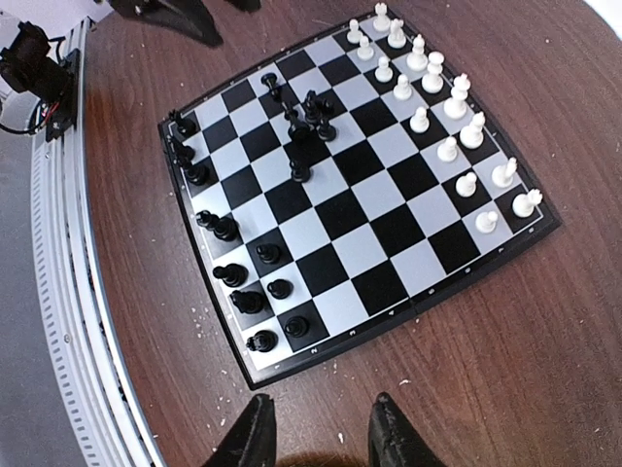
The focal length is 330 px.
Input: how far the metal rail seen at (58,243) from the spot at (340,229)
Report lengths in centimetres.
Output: Approx. 35.3 centimetres.
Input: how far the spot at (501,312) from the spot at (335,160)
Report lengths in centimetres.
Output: Approx. 18.2 centimetres.
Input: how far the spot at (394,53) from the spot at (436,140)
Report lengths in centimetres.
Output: Approx. 10.1 centimetres.
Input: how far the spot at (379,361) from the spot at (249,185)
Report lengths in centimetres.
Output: Approx. 17.8 centimetres.
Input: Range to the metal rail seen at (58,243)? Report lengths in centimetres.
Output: Approx. 33.0 centimetres.
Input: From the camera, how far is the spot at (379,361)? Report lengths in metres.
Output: Approx. 0.238 metres.
